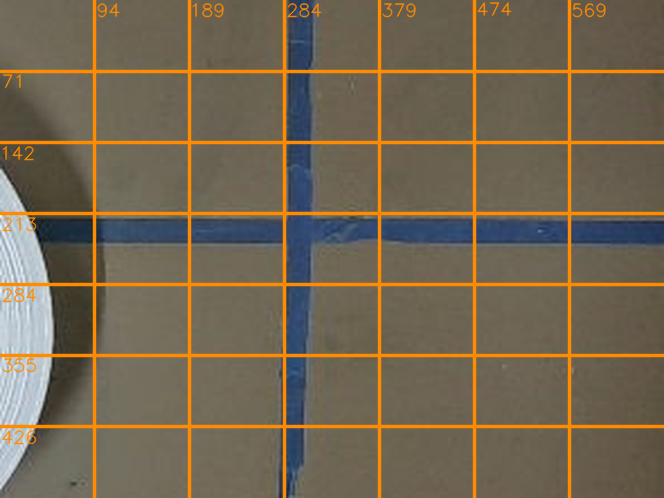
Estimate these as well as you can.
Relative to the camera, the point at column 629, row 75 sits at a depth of 433 mm.
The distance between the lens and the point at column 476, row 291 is 444 mm.
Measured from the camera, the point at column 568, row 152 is 436 mm away.
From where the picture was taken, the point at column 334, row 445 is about 451 mm away.
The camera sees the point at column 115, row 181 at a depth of 416 mm.
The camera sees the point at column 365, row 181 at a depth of 429 mm.
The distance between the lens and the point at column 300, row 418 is 446 mm.
